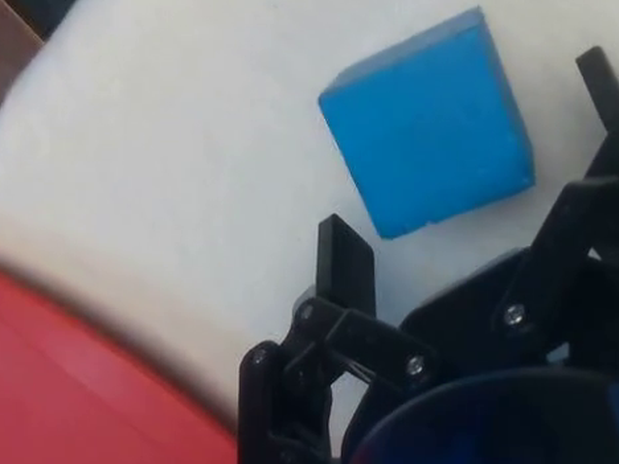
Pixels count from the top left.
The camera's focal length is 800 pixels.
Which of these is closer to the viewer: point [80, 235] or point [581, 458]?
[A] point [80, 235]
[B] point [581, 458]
[B]
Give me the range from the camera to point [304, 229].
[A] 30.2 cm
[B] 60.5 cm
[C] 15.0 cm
[A]
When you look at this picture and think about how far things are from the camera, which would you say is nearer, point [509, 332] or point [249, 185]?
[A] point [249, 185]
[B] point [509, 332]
[B]
